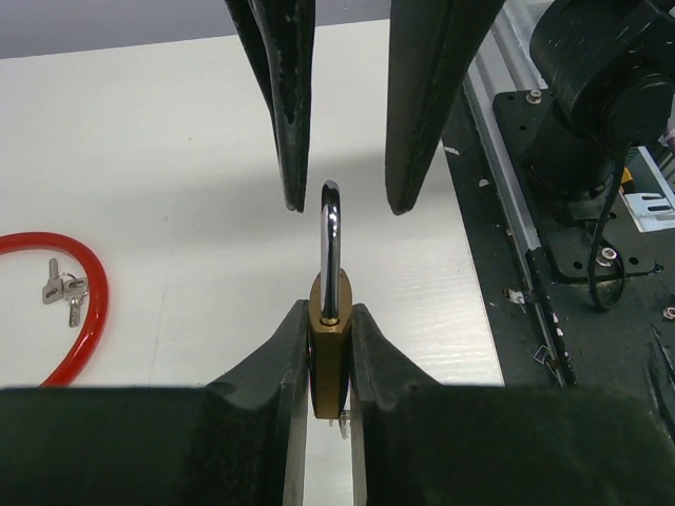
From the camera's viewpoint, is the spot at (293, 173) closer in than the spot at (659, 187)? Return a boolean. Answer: True
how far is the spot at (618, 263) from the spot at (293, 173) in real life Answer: About 0.284 metres.
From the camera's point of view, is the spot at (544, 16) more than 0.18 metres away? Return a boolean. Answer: True
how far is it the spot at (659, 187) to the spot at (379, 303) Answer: About 0.254 metres.
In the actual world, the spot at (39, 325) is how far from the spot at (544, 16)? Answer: About 0.415 metres.
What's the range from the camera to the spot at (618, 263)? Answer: About 0.289 metres.
